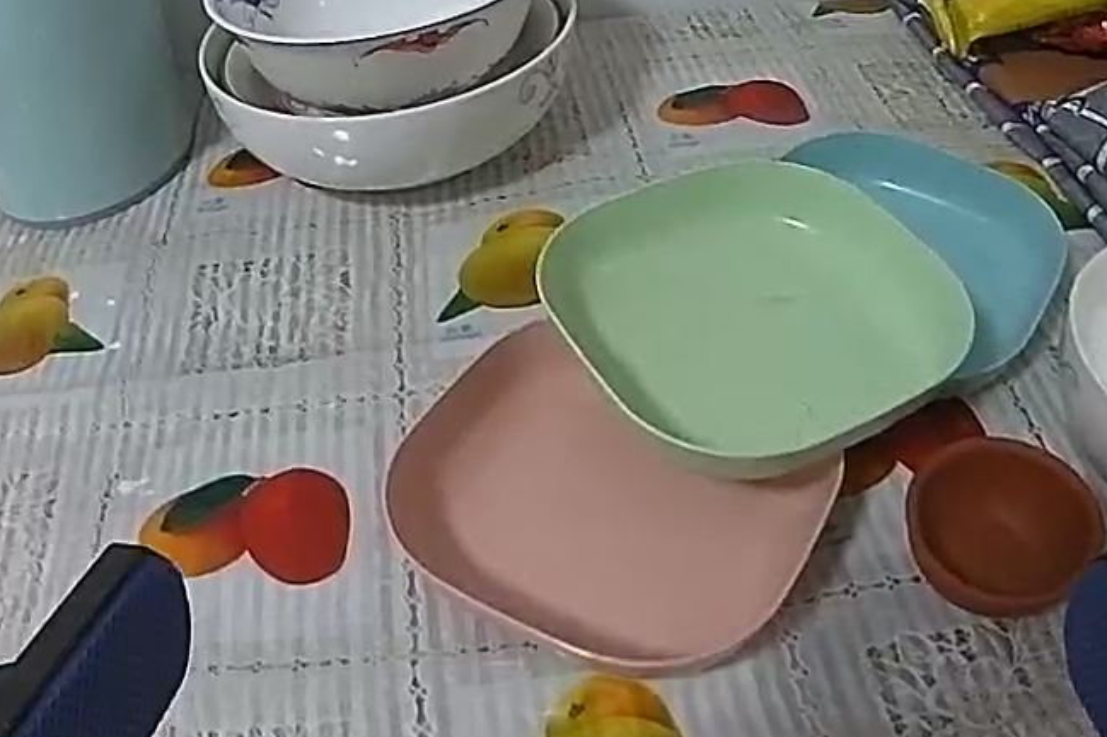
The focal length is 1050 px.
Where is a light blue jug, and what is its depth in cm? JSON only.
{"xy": [41, 19], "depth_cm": 43.9}
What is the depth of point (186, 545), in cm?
35.5
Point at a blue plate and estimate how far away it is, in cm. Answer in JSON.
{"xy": [969, 214], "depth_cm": 47.5}
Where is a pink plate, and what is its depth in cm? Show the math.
Position in the image: (577, 528)
Edges: (417, 423), (789, 594)
Apparent span = √((789 − 417)² + (594 − 423)²) = 409 px
Real span ≈ 14.2 cm
Depth = focal length × real span / apparent span = 1050 × 14.2 / 409 = 36.5 cm
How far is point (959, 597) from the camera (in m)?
0.31
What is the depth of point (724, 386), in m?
0.37
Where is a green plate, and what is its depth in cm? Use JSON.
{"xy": [756, 314], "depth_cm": 40.2}
